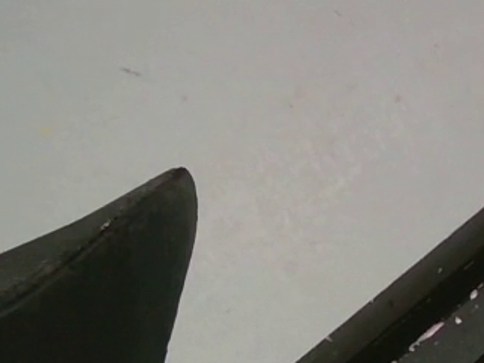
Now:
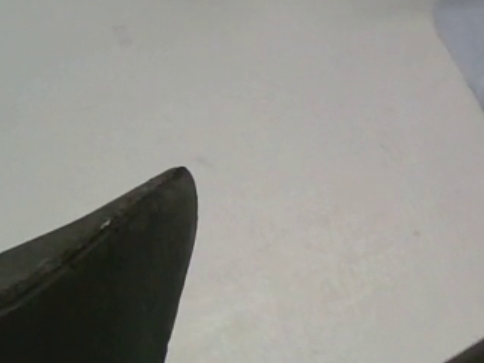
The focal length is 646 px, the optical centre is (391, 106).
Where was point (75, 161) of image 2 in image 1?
out of view
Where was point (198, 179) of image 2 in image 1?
[130, 91]
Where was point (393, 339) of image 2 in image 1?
[397, 214]
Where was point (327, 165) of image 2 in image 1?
[275, 47]
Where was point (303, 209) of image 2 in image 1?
[260, 99]
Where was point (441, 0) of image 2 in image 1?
out of view
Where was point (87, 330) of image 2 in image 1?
on the gripper
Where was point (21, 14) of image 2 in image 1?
out of view
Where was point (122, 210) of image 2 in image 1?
on the gripper
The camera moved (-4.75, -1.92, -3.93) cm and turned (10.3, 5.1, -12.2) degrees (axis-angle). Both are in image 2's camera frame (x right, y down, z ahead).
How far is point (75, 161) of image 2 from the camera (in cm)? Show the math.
Match in image 1: out of view, so can't triangulate
Depth by eye ≈ 28.0 cm
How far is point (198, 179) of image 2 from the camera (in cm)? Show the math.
Match in image 1: (130, 91)
Lens distortion: small
With the camera's turn undone = (130, 91) rotated by (-10.3, -5.1, 12.2) degrees = (56, 145)
Disparity in x = 56 − 198 = -142 px
Pixels from centre = 56 − 391 = -335 px
Depth = (focal length × move right − pixels from centre × move ahead) ÷ disparity = (646 × (-4.75) − (-335) × (-3.93)) ÷ (-142) = (-3068.5 − 1316.55) ÷ (-142) = -4385.05 ÷ (-142) = 30.9 cm
